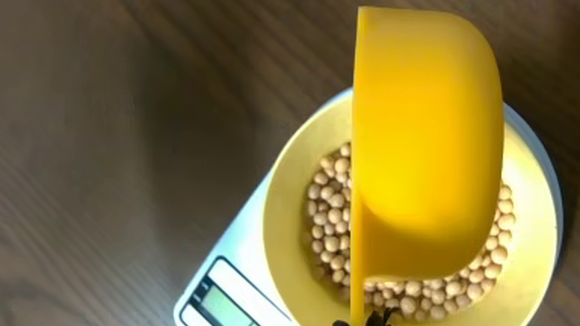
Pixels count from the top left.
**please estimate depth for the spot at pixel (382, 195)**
around 94 mm

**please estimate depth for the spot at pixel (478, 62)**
around 103 mm

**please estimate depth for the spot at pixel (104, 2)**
around 350 mm

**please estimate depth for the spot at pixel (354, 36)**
around 286 mm

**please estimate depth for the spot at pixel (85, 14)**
around 356 mm

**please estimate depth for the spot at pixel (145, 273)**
around 334 mm

